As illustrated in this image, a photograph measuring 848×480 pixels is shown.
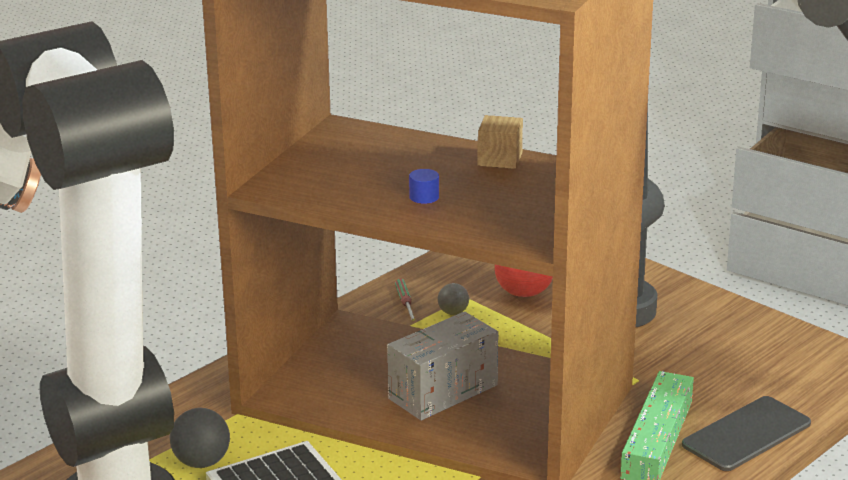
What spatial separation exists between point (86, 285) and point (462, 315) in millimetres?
571

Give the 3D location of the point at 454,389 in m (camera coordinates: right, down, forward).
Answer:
(0.037, 0.181, 2.139)

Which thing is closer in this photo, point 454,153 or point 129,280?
point 129,280

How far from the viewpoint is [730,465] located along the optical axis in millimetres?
2045

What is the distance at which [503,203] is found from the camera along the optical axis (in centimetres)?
199.9

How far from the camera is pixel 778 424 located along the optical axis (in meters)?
2.119

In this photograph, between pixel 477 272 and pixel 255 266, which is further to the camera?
pixel 477 272

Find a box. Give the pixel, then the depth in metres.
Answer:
[442,365], 2.109 metres

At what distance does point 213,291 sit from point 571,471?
201.2 cm

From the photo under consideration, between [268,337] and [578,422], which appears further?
[268,337]

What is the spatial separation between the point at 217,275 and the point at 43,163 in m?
2.314

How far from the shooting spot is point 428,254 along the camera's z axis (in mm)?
2525

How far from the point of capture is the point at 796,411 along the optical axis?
214.3 centimetres

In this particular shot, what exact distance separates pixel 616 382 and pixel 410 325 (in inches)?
13.13

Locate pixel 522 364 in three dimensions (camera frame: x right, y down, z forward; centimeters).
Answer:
(12.5, 15.7, 223.2)

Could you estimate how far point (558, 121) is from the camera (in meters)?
1.793

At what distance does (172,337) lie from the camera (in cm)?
375.8

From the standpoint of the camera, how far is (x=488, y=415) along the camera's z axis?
6.986ft

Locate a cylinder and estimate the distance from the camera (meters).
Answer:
(424, 186), 1.990 meters
